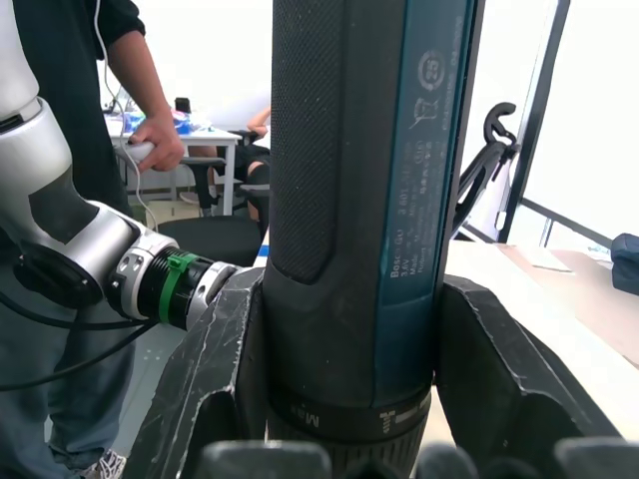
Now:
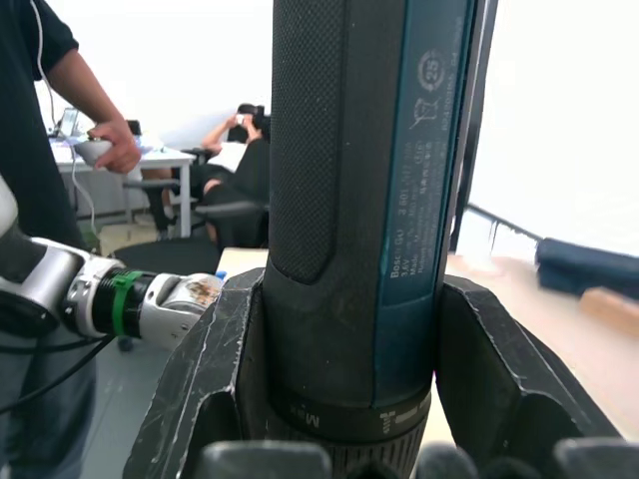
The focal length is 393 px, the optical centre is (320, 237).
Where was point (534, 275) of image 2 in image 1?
[609, 273]
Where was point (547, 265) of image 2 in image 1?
[625, 263]
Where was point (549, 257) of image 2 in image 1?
[629, 254]
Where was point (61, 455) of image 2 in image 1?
[100, 414]
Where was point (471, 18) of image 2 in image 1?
on the gripper
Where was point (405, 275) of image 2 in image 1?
on the gripper
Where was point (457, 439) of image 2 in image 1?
on the gripper
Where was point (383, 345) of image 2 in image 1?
on the gripper
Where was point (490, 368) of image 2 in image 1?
on the gripper
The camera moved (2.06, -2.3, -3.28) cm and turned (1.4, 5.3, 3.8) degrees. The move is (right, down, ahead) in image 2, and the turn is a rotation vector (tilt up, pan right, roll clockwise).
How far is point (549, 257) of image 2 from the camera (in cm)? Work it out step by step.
In image 1: (629, 254)
Lens distortion: small
Corrected for the turn = (629, 254) rotated by (-1.4, -5.3, -3.8) degrees = (575, 244)
Disparity in x = 575 - 549 = 26 px
Pixels from centre = 575 - 320 = 255 px
Depth = (focal length * move right - pixels from centre * move ahead) / disparity = (393 * 2.06 - 255 * (-3.28)) / 26 = (809.58 - (-836.4)) / 26 = 1645.98 / 26 = 63.3 cm
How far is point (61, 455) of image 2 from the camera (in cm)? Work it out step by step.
In image 1: (100, 414)
Lens distortion: small
Corrected for the turn = (100, 414) rotated by (-1.4, -5.3, -3.8) degrees = (60, 453)
Disparity in y = 453 - 455 = -2 px, too small to triangulate
Depth ~ 80.8 cm
